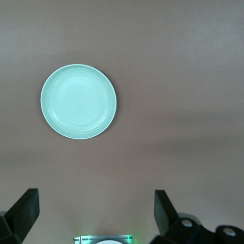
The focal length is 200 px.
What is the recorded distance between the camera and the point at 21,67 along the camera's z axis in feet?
1.648

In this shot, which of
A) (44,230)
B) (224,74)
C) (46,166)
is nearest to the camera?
(224,74)

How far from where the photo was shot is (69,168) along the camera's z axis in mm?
584

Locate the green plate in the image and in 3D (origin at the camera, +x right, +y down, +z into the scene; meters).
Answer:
(77, 101), at (-0.120, -0.056, 0.529)

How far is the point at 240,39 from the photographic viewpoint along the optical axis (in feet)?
1.715

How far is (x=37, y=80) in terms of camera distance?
51.3 centimetres

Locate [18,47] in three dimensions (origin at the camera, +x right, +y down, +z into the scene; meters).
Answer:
(-0.265, -0.192, 0.489)

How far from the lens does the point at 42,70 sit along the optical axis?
0.507 meters

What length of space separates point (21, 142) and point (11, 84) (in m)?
0.167

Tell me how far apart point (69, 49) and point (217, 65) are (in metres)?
0.394

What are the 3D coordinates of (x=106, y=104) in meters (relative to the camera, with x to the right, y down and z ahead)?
(-0.044, -0.049, 0.533)

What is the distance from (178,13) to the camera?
49.7 cm

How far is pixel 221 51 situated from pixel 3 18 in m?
0.563

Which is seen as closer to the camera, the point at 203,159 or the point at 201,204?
the point at 203,159

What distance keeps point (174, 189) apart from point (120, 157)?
0.203m

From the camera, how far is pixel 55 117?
530mm

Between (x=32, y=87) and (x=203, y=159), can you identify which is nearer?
(x=32, y=87)

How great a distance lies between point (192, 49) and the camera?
521mm
